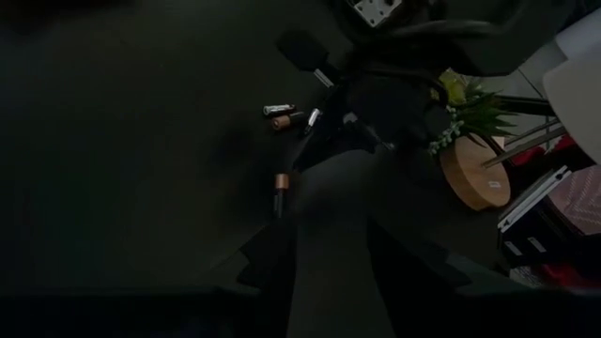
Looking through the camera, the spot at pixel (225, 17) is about 0.385 m away.
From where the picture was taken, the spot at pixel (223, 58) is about 0.355 m away.
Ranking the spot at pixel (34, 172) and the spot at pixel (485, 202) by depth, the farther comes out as the spot at pixel (485, 202).
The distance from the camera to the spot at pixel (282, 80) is 0.393 m.
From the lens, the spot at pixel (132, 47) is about 0.301 m away.
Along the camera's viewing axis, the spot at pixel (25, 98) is 0.236 m out.
